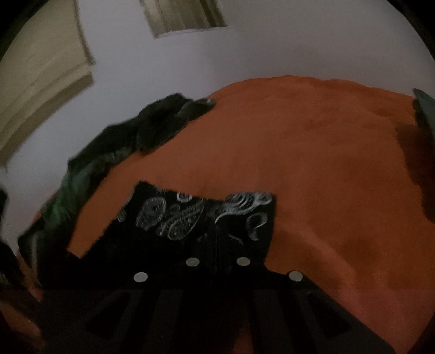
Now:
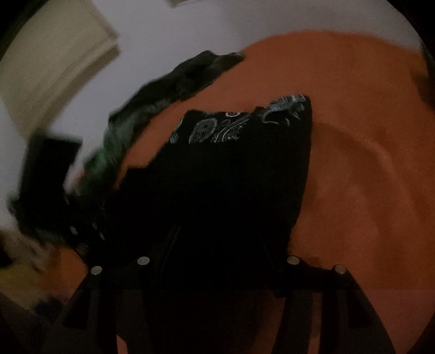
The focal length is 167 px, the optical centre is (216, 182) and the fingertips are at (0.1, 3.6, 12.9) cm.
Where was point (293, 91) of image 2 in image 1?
[257, 172]
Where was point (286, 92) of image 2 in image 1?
[249, 173]
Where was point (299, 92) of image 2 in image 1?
[264, 180]
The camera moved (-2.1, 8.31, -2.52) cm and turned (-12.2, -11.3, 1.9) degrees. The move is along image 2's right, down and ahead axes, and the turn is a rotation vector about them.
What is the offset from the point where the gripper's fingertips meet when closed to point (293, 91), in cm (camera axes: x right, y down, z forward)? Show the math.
Match in image 1: (257, 172)
Lens distortion: too large to triangulate
Estimated depth ≈ 21.8 cm
Right of the camera ≈ 12.3 cm
Down from the camera ≈ -14.7 cm
Offset = (right, down, depth) − fingertips = (12.3, -14.7, 21.8) − (0.1, 3.6, 12.9) = (12.2, -18.3, 8.9) cm
Is that point where the fingertips would close? no
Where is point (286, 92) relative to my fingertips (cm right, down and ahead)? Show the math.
Match in image 1: (249, 173)
Lens distortion: too large to triangulate
Estimated depth ≈ 22.5 cm
Right of the camera ≈ 11.3 cm
Down from the camera ≈ -14.6 cm
Offset = (right, down, depth) − fingertips = (11.3, -14.6, 22.5) − (0.1, 3.6, 12.9) = (11.2, -18.2, 9.6) cm
Is that point where the fingertips would close? no
